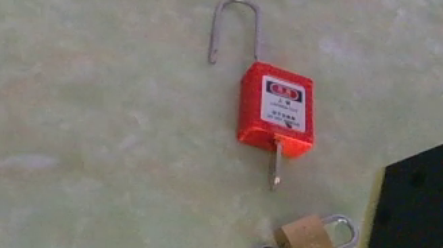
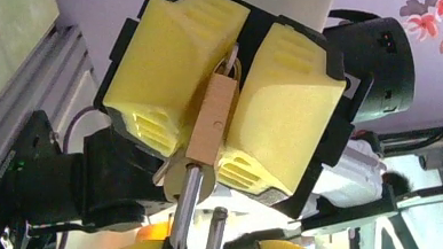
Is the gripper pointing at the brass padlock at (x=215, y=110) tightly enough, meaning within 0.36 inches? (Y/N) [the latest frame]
N
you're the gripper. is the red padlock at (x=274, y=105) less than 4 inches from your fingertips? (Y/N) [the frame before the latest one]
N
